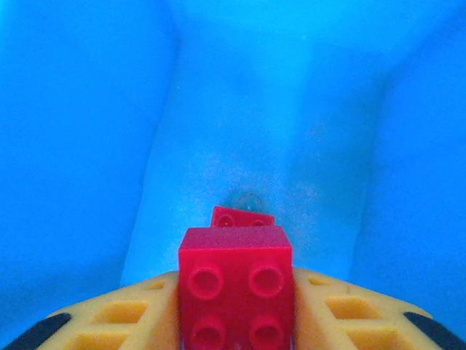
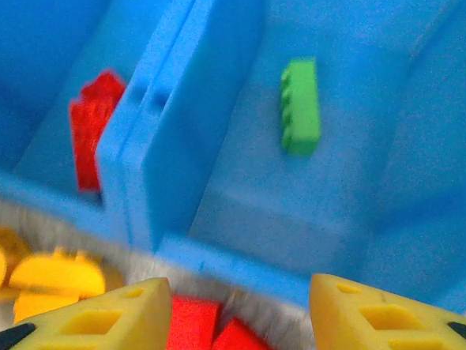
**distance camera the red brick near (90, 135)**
8.5in

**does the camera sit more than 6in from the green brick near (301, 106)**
yes

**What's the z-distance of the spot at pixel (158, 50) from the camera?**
5.6in

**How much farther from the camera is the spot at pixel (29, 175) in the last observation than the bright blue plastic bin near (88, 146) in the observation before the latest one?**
5.4in

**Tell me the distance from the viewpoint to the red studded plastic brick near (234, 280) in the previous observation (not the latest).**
3.0in

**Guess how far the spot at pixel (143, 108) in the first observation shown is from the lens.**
5.9in

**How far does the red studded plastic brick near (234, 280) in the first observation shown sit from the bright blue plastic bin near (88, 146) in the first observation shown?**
3.0in

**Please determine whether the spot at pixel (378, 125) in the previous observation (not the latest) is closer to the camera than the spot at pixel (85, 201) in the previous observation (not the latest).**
no

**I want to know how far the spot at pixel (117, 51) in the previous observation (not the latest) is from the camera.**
4.5in

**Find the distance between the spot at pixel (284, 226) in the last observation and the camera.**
8.7in

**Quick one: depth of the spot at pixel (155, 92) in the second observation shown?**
5.4in

